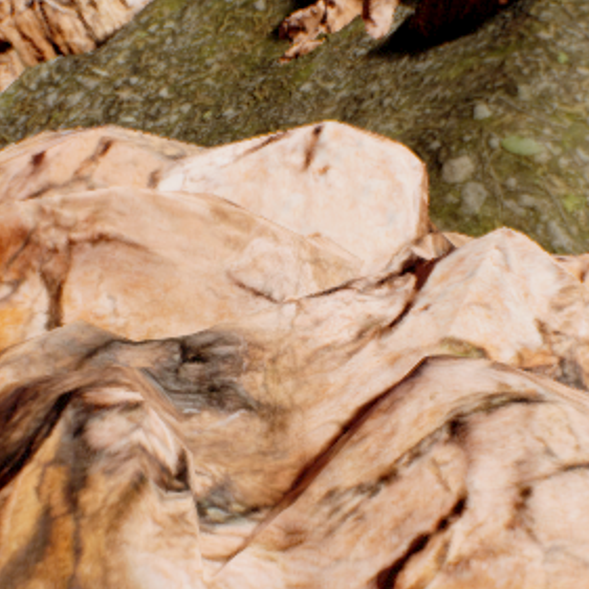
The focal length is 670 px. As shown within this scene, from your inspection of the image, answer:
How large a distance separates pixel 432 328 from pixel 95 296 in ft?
16.1

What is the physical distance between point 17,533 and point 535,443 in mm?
5014

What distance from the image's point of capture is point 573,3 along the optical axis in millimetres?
32163

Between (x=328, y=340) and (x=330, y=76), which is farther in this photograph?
(x=330, y=76)

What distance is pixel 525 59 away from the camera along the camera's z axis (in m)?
30.1

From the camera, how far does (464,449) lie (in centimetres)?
664

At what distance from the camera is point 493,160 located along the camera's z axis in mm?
26571

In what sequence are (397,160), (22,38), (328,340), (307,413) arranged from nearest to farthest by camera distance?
(307,413) < (328,340) < (397,160) < (22,38)

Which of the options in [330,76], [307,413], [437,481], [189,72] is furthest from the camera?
[189,72]

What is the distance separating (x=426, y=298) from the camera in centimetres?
1037

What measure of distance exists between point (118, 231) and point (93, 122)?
130 feet

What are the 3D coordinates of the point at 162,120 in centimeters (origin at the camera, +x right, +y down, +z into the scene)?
(-851, -1099, 4360)

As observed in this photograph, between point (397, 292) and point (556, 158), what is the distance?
18219 millimetres

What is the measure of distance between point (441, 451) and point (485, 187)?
2075cm

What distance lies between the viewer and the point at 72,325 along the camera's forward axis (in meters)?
9.48

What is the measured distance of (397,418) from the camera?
7.22 metres

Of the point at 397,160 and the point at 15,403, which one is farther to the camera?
the point at 397,160

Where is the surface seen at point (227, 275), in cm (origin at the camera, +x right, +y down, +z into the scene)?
(-106, -27, 1055)

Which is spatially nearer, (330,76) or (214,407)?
(214,407)

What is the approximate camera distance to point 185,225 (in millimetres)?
10245

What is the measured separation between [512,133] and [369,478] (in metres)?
23.5

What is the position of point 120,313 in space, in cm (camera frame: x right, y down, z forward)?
(-258, 31, 987)

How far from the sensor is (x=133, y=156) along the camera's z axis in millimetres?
14129
